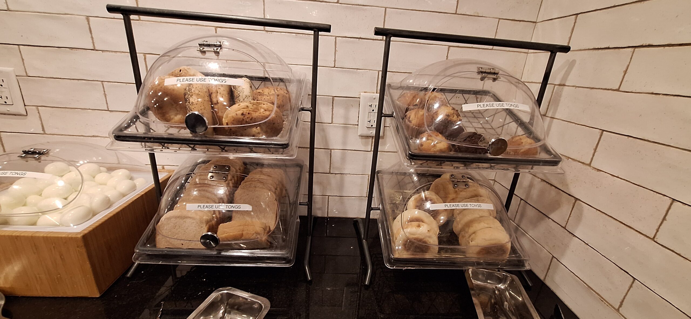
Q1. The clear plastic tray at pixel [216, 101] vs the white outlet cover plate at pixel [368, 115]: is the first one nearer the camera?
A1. yes

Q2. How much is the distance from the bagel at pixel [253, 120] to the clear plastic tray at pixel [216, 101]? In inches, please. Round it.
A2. 3

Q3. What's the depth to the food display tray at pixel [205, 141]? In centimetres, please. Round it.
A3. 56

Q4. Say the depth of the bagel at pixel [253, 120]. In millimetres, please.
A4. 576

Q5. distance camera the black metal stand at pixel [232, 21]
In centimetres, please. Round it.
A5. 60

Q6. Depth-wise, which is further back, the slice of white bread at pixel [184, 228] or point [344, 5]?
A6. point [344, 5]

